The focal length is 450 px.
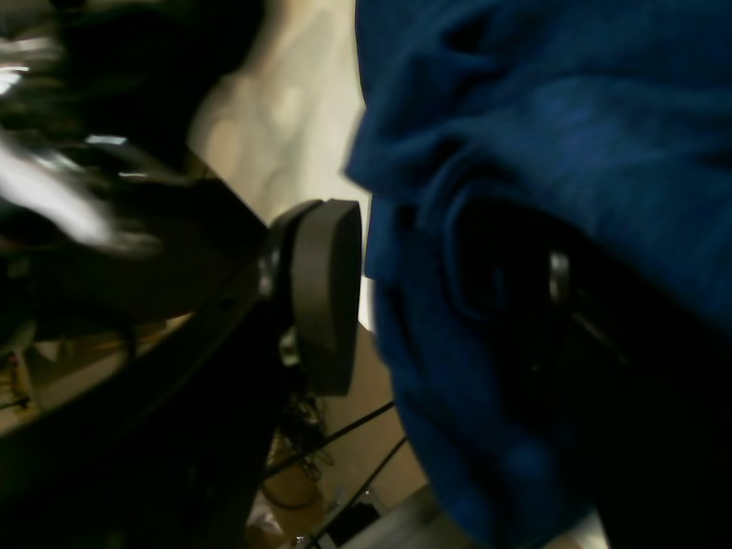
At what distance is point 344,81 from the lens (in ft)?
0.751

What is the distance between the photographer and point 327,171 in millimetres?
259

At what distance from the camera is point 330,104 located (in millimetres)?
242

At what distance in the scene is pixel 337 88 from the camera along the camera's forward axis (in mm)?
235

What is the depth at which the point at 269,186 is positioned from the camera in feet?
1.041

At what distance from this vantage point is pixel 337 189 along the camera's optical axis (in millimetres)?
254

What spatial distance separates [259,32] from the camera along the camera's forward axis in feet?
0.930

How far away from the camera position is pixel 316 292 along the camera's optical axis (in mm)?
88

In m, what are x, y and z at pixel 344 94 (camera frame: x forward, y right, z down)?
(0.231, -0.010, -0.092)

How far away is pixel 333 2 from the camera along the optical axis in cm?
22.2
